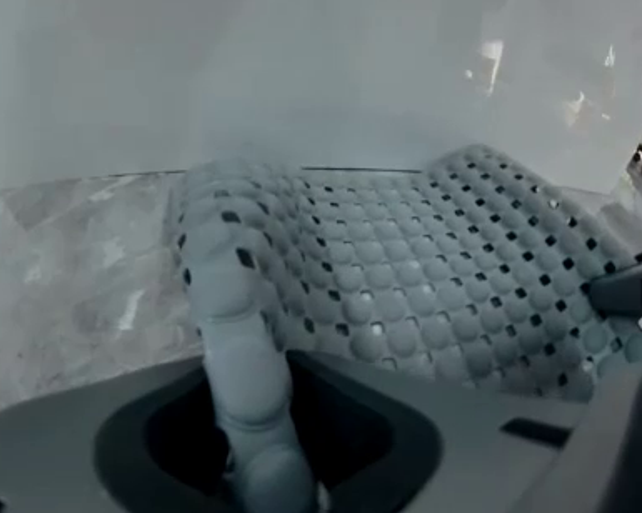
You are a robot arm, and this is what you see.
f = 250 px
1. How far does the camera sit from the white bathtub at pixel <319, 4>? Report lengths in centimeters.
Roughly 17.6 centimeters
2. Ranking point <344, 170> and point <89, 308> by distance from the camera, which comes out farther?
Point <344, 170>
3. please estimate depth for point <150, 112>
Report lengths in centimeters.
Roughly 22.1 centimeters
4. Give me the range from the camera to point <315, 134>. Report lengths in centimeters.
Roughly 28.2 centimeters
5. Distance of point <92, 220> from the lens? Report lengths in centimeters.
Roughly 21.2 centimeters
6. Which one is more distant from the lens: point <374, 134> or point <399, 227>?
Point <374, 134>
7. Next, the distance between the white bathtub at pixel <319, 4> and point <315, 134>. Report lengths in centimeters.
Roughly 14.3 centimeters
